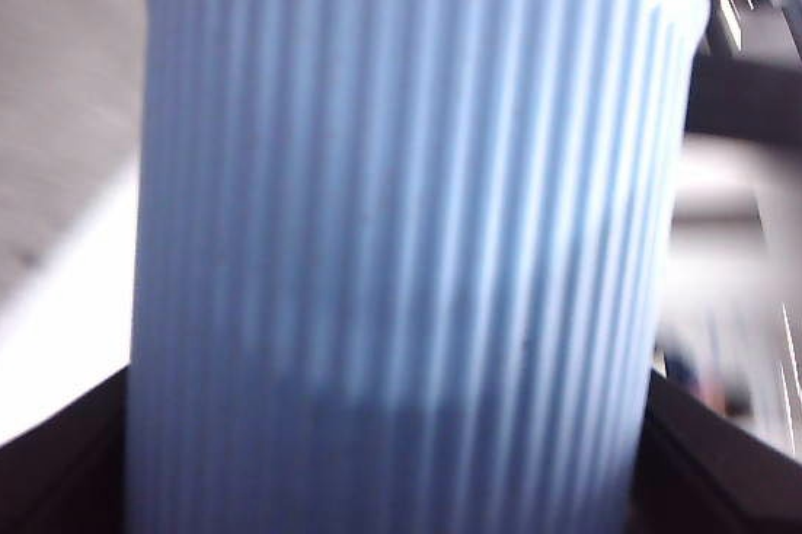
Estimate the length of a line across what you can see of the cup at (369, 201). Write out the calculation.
Real size ≈ 5.9 cm
Opposite edges: (141, 193), (668, 213)
Apparent size = √((668 - 141)² + (213 - 193)²) = 527 px
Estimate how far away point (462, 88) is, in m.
0.06
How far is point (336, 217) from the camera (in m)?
0.06
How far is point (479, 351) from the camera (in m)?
0.06
